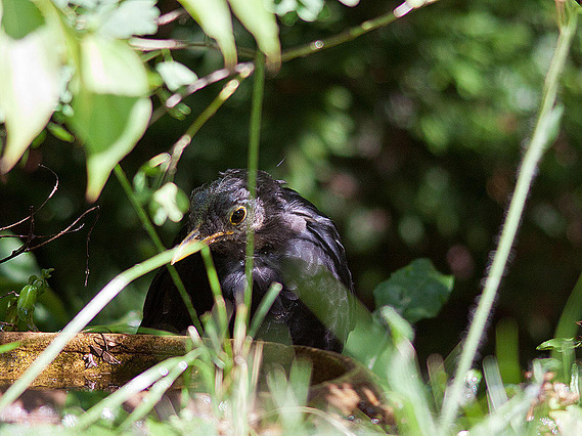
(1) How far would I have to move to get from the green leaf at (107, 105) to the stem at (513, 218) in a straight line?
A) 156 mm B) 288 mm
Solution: A
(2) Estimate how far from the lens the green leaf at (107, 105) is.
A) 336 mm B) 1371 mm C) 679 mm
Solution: A
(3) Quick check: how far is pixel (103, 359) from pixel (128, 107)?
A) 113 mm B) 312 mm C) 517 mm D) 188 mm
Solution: D
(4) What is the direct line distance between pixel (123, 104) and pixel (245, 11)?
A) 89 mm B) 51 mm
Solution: B
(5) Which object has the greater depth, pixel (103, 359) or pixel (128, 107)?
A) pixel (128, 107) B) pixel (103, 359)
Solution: B
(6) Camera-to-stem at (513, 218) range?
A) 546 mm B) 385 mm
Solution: B
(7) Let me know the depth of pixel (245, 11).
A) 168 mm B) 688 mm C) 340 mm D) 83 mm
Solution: C
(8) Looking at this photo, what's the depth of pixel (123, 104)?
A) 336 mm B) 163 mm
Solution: A
